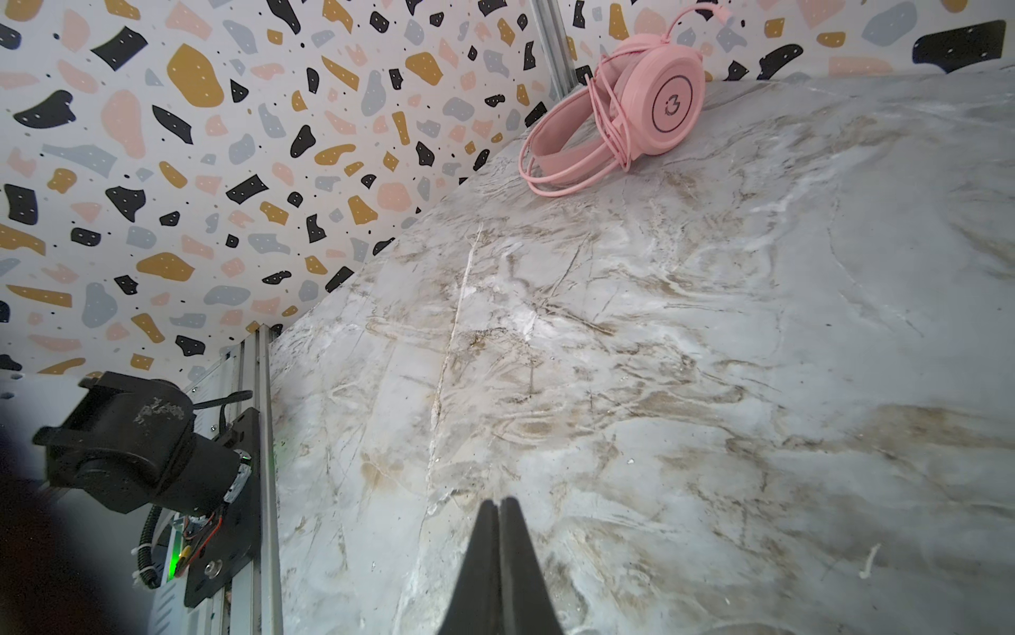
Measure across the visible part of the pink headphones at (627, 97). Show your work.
Real size ≈ 14.2 cm
Opposite edges: (600, 60), (668, 151)
Apparent size = √((668 − 600)² + (151 − 60)²) = 114 px
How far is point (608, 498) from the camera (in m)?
0.226
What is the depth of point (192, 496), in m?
0.339
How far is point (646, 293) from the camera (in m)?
0.311
